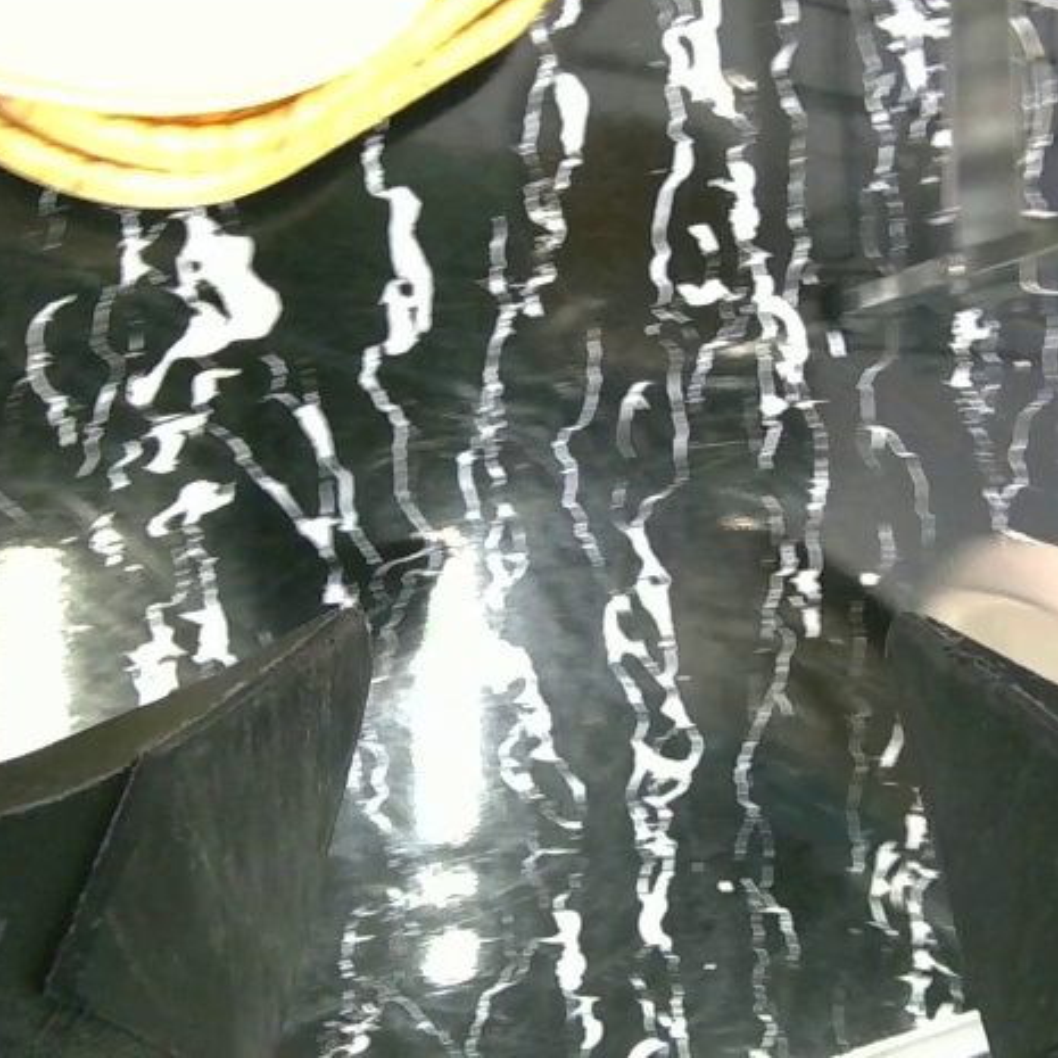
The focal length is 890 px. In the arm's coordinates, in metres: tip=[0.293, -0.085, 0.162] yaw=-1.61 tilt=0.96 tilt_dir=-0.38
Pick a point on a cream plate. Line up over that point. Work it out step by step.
Cream plate: at (185, 39)
Going straight down, the gripper lands at: (436, 586)
Offset right in the picture ≈ -0.074 m
Offset up in the picture ≈ 0.119 m
Picture right, in the arm's axes = (cos(yaw), sin(yaw)) = (cos(-1.61), sin(-1.61)) = (-0.039, -0.999)
Picture up, in the arm's axes = (-sin(yaw), cos(yaw)) = (0.999, -0.039)
Move = offset right · picture right + offset up · picture up = -0.074 · (-0.039, -0.999) + 0.119 · (0.999, -0.039) = (0.122, 0.069) m
Target = tip + move = (0.293, -0.085) + (0.122, 0.069) = (0.415, -0.016) m
Distance to move = √(0.122² + 0.069²) = 0.140 m
Already lined up (within 0.02 m)? 0.140 ≥ 0.02, so no
